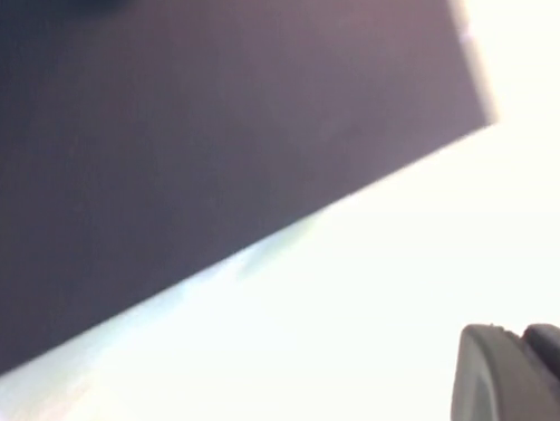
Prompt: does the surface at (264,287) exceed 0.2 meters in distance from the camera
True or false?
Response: False

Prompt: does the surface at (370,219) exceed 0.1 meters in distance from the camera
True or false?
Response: True

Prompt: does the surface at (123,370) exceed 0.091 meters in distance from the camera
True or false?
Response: True

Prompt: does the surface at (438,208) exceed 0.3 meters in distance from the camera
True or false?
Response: False

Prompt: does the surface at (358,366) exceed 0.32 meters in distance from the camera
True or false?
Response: False

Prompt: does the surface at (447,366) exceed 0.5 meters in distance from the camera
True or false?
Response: False

